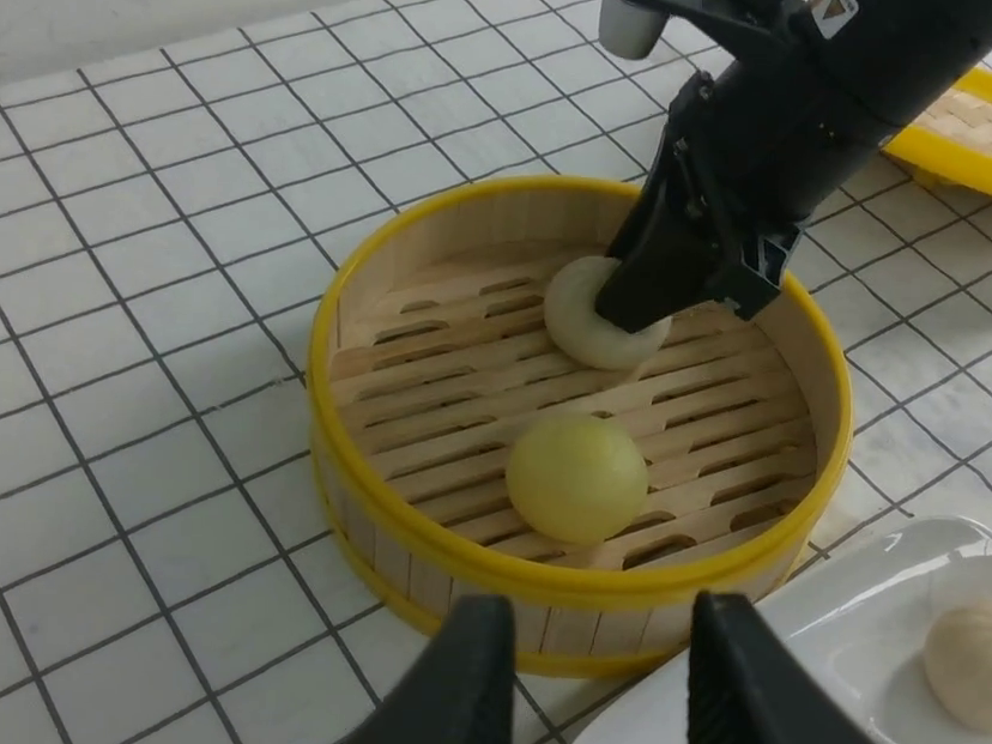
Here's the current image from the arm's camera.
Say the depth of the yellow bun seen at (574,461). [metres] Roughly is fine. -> 0.41 metres
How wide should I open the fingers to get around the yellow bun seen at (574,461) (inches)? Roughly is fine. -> 2 inches
